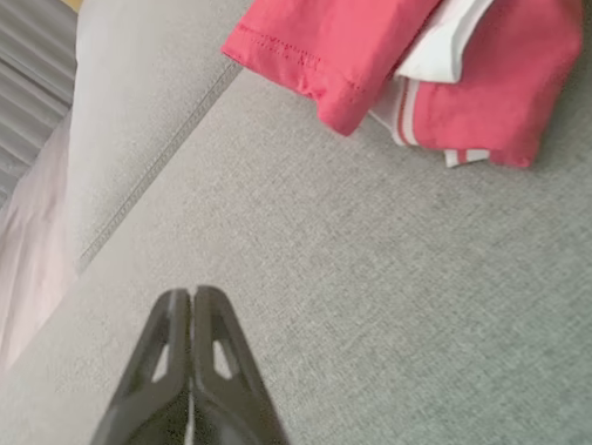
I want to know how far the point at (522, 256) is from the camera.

Approximately 18.1cm.

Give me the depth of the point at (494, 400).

It's 16.5cm away.

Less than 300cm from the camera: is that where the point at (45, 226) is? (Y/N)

Y

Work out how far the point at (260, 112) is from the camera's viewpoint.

Approximately 35.3cm.

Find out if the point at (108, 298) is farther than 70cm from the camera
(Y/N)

N

